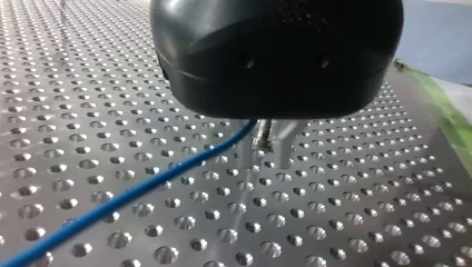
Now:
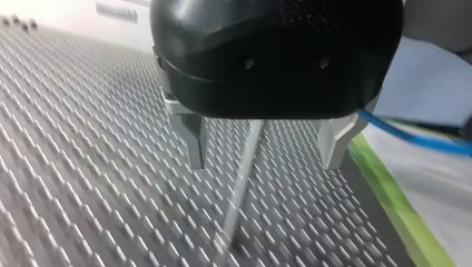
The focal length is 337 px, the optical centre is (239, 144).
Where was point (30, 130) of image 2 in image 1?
[100, 53]
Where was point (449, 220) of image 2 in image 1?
out of view
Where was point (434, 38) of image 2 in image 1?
out of view
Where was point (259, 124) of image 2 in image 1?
hidden
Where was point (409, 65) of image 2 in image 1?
out of view
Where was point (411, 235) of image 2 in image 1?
out of view
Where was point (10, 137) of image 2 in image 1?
[82, 55]
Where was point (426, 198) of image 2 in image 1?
out of view
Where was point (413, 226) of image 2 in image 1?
out of view
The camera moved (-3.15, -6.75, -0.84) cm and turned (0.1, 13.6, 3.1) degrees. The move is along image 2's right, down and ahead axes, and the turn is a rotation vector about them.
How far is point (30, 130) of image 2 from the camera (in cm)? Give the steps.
Match in image 1: (100, 53)
Lens distortion: small
Corrected for the turn = (100, 53) rotated by (-0.1, -13.6, -3.1) degrees = (-12, 52)
Disparity in y = 52 - 130 = -78 px
Pixels from centre = 52 - 144 = -92 px
Depth = (focal length · move down - pixels from centre · move ahead) / disparity = (337 · (-6.75) - (-92) · (-0.84)) / (-78) = (-2274.75 - 77.28) / (-78) = -2352.03 / (-78) = 30.2 cm
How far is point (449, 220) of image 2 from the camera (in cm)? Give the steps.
Match in image 1: out of view, so can't triangulate
Estimated depth ≈ 36.3 cm
